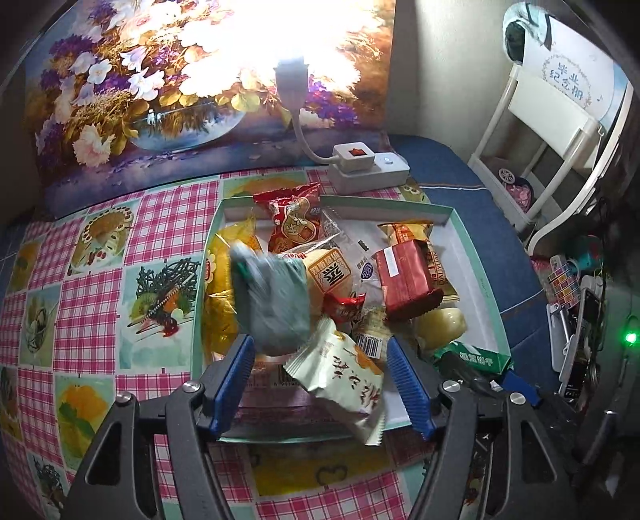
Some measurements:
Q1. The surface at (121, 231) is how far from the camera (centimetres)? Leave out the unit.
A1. 24.9

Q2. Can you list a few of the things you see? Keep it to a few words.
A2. Snack packets, tray, tablecloth, floral picture, white chair

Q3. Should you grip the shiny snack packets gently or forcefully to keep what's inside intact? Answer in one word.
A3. Gently

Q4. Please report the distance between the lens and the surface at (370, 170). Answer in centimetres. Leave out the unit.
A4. 30.4

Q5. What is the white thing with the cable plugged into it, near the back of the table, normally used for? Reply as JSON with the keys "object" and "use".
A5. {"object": "power strip", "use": "supplying electricity to plugged-in devices"}

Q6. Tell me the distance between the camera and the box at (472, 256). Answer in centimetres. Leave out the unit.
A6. 25.8

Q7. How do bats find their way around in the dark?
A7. Many bats use echolocation, making high-pitched sounds and listening for the echoes.

